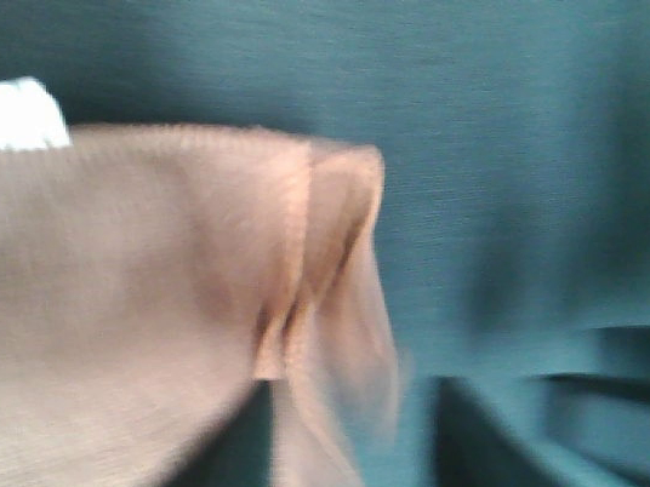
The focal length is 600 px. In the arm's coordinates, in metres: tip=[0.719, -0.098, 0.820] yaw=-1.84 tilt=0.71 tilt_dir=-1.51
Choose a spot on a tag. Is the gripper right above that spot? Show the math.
Tag: pixel (13, 115)
Going straight down, the gripper lands at: (176, 333)
Offset right in the picture ≈ -0.040 m
Offset up in the picture ≈ 0.062 m
Picture right, in the arm's axes = (cos(yaw), sin(yaw)) = (cos(-1.84), sin(-1.84)) = (-0.266, -0.964)
Picture up, in the arm's axes = (-sin(yaw), cos(yaw)) = (0.964, -0.266)
Move = offset right · picture right + offset up · picture up = -0.040 · (-0.266, -0.964) + 0.062 · (0.964, -0.266) = (0.070, 0.022) m
Target = tip + move = (0.719, -0.098) + (0.070, 0.022) = (0.789, -0.076) m
Distance to move = √(0.070² + 0.022²) = 0.073 m
Lined up (within 0.02 m)? 0.073 ≥ 0.02, so no
